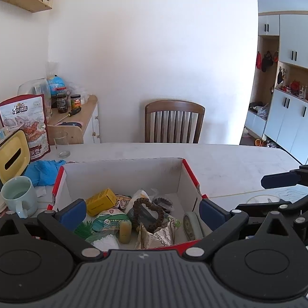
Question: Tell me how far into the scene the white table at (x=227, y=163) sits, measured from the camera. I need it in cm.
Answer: I'd say 61.3cm.

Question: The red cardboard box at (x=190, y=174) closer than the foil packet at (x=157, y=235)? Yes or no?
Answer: No

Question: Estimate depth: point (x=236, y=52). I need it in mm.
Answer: I'd estimate 1149mm.

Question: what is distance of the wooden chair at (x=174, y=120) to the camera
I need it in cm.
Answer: Its depth is about 130.9cm.

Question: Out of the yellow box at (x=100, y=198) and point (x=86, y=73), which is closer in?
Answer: Pretty sure it's the yellow box at (x=100, y=198).

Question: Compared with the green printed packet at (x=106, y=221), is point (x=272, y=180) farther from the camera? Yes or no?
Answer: No

